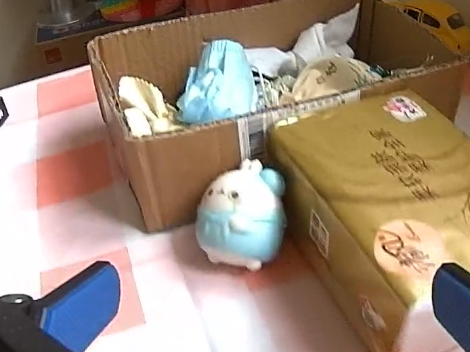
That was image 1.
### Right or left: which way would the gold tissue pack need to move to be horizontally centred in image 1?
left

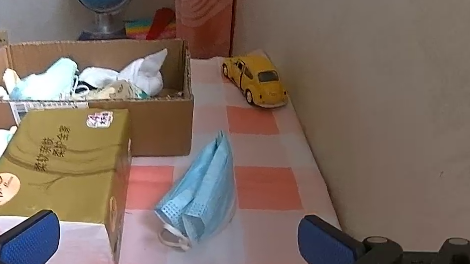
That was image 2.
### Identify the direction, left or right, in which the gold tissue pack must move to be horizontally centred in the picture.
right

